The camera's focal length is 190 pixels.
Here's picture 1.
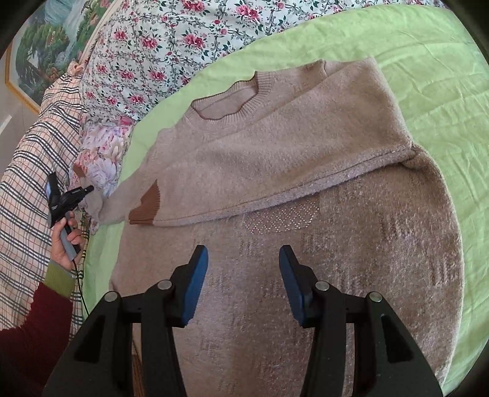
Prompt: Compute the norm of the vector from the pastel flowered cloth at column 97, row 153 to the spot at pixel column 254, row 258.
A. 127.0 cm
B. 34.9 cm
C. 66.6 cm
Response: C.

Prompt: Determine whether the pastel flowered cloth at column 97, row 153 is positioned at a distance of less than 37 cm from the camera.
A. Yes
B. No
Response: B.

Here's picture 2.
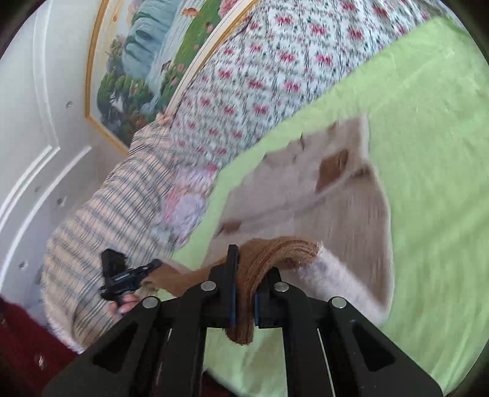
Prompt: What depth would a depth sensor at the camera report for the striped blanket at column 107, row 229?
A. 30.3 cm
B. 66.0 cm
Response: B.

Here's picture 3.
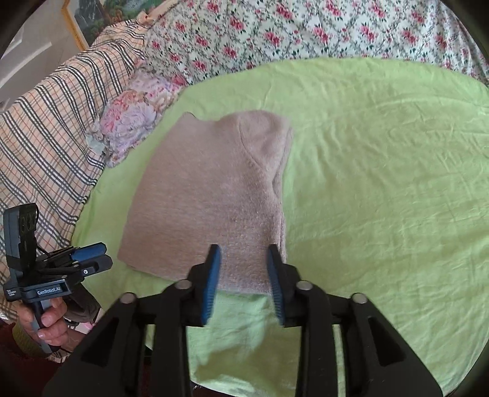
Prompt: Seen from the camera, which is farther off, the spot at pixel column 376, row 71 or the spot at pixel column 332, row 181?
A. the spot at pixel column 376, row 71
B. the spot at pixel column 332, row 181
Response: A.

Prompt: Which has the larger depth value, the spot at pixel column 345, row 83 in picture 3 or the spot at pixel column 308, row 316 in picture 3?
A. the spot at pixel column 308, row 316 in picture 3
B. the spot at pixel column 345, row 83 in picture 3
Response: B.

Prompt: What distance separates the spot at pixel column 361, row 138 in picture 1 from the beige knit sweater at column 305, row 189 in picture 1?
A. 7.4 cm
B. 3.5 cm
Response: A.

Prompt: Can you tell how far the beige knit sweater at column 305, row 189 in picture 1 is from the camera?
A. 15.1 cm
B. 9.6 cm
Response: A.

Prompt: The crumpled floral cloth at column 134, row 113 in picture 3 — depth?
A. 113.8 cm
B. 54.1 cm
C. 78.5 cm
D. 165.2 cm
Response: B.

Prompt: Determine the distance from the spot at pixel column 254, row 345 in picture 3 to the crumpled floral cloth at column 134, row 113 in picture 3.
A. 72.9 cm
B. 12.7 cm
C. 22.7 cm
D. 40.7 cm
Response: A.

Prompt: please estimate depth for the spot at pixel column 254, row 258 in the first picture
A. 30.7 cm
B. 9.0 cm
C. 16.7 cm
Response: C.

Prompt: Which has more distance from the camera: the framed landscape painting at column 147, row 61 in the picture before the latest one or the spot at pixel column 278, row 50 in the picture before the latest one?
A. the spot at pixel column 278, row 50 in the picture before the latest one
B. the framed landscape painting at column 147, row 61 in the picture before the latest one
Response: B.

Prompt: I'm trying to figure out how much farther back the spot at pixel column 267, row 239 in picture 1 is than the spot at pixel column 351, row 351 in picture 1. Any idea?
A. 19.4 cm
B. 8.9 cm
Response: B.

